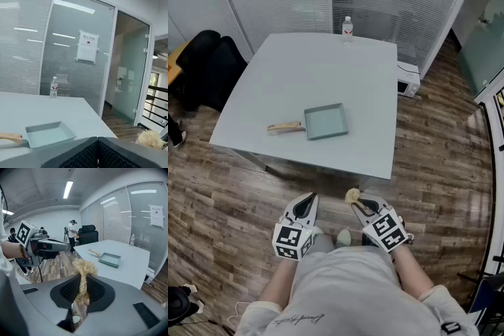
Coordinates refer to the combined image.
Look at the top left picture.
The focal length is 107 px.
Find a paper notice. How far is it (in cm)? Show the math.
Position in the image: (88, 46)
Edges: (77, 45), (97, 48)
Span in the image = √((97 − 77)² + (48 − 45)²) = 20 px
Real span ≈ 30.8 cm
Depth = focal length × real span ÷ span in the image = 107 × 30.8 ÷ 20 = 164.8 cm
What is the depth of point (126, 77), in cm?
231.0
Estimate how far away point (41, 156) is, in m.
0.065
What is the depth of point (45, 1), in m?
1.246
